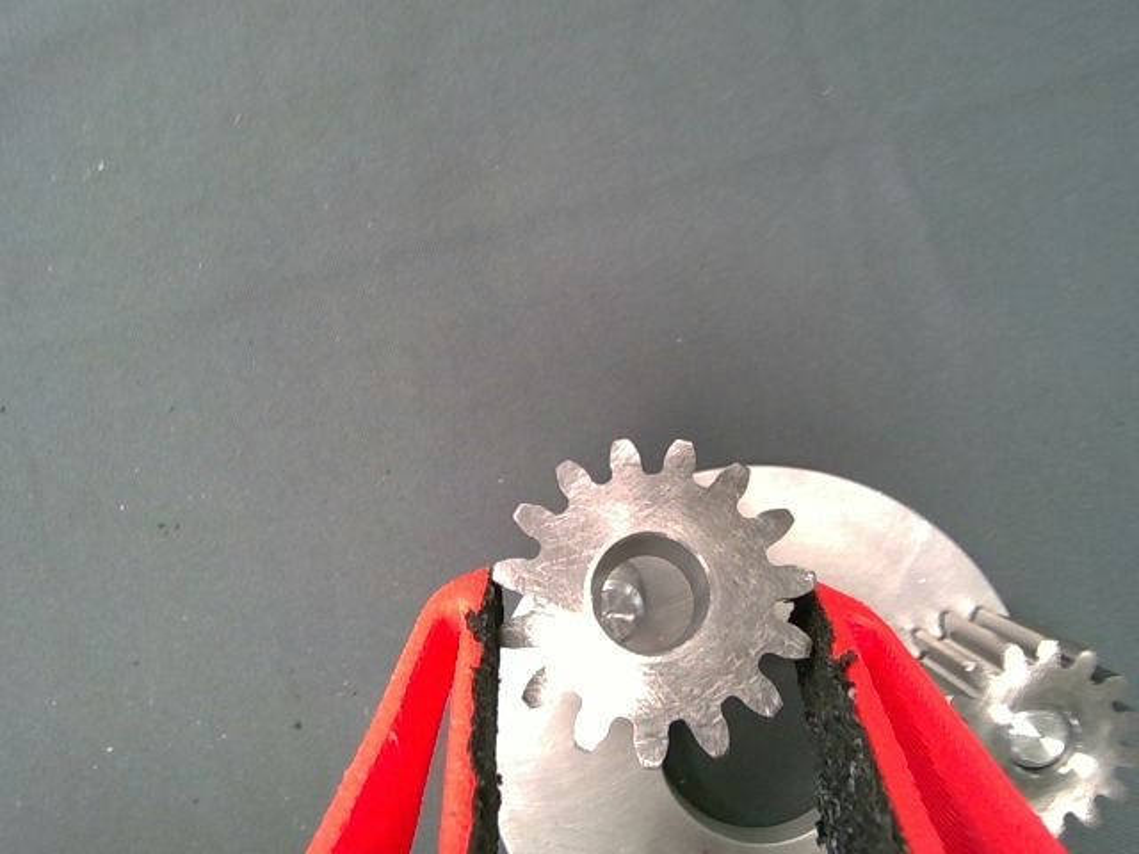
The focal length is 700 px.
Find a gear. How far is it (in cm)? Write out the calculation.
Position in the image: (650, 671)
Endpoints: (609, 483), (718, 755)
Span in the image = sqrt((718 - 609)^2 + (755 - 483)^2) = 293 px
Actual span ≈ 3.6 cm
Distance = focal length * actual span / span in the image = 700 * 3.6 / 293 = 8.6 cm
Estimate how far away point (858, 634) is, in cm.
8.1
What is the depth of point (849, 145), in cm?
17.7
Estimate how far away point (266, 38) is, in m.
0.179
